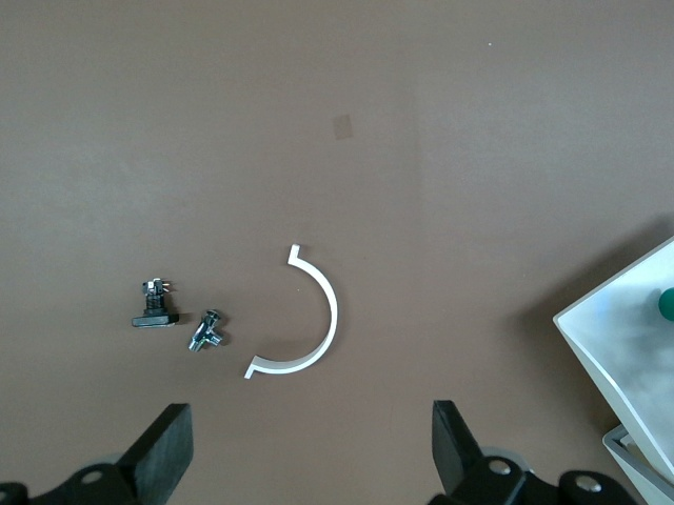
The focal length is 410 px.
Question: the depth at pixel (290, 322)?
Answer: About 57.0 cm.

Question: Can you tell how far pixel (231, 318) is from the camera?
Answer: About 57.1 cm.

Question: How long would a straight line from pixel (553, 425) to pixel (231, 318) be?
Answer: About 48.4 cm.

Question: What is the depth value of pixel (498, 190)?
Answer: About 54.5 cm.

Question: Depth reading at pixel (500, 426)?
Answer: About 58.1 cm.

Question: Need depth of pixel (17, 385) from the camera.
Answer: About 58.8 cm.

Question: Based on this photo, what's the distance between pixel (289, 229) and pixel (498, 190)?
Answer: About 28.7 cm.

